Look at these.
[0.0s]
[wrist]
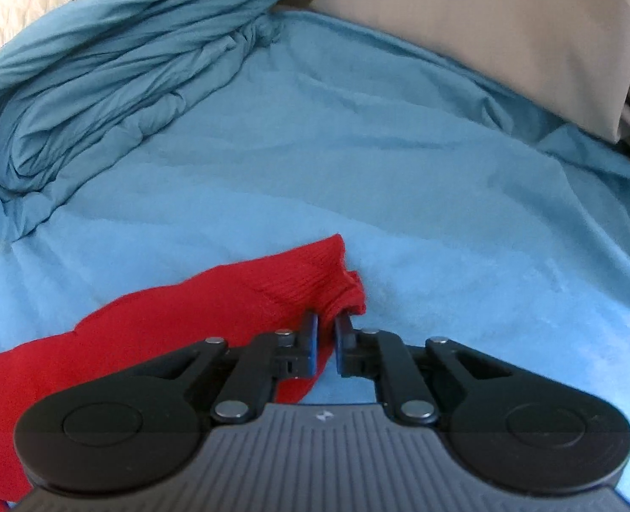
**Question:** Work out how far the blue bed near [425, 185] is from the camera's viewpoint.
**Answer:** About 21 centimetres

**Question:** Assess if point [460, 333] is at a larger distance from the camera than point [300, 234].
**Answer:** No

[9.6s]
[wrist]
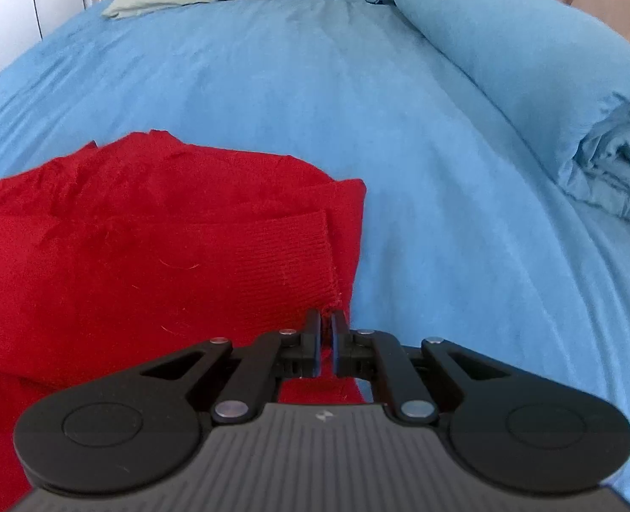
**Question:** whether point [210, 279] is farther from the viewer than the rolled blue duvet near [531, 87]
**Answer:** No

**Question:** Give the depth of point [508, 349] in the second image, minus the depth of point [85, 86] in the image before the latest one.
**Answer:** -5 centimetres

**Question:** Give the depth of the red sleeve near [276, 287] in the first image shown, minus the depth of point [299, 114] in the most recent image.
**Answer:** -16 centimetres

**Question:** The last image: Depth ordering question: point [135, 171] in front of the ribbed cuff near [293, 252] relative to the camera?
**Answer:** No

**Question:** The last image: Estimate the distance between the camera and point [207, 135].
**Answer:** About 27 centimetres

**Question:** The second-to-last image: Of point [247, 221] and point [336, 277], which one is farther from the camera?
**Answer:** Point [247, 221]

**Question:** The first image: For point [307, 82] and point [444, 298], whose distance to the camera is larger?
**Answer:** Point [307, 82]

